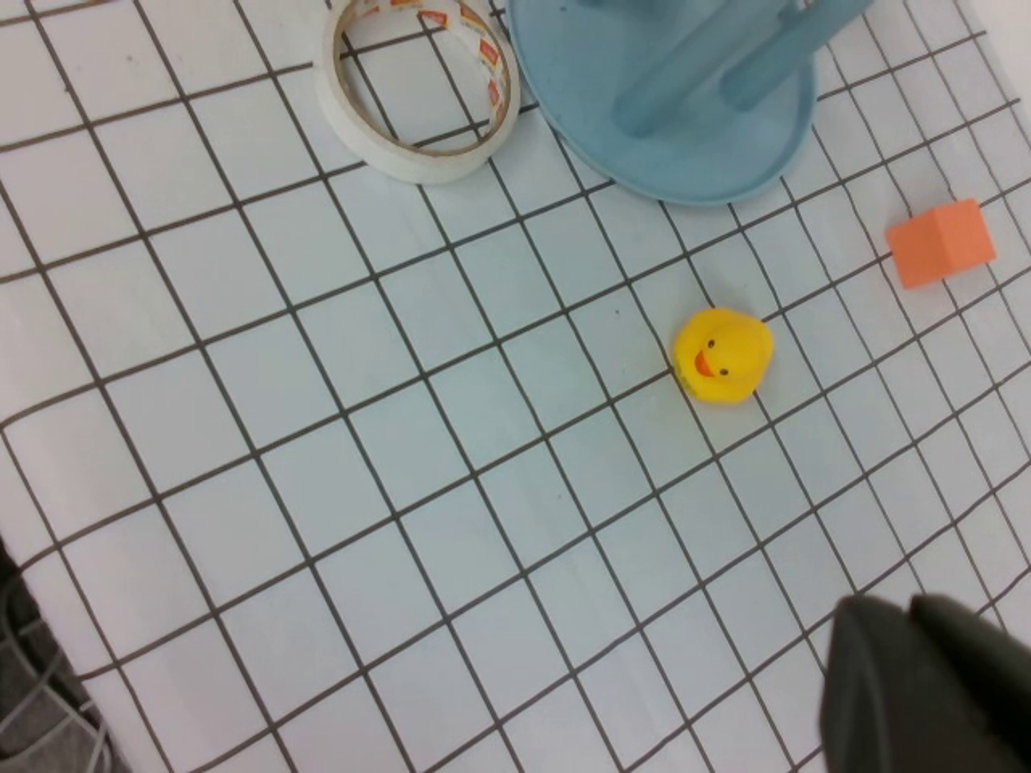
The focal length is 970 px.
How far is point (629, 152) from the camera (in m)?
0.490
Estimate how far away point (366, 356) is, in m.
0.414
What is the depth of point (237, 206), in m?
0.404
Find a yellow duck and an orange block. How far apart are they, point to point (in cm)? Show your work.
Yellow duck: pixel (725, 347), depth ≈ 44.9 cm
Orange block: pixel (946, 240), depth ≈ 53.0 cm
Difference across the image ≈ 15.0 cm
Depth difference = 53.0 - 44.9 = 8.1 cm
Distance = √(difference across the image² + depth difference²) = √(15.0² + 8.1²) = 17.0 cm
